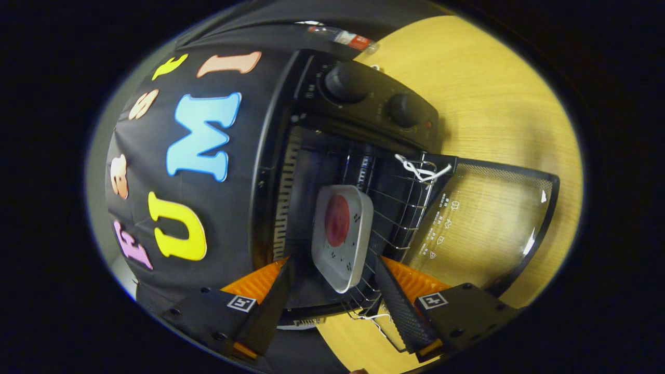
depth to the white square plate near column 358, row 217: 186 mm
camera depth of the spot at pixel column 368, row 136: 126 mm
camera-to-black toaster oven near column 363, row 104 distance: 111 mm
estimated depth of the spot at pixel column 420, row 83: 188 mm
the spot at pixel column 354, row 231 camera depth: 188 mm
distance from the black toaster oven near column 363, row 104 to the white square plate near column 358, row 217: 131 mm
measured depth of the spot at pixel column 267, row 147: 96 mm
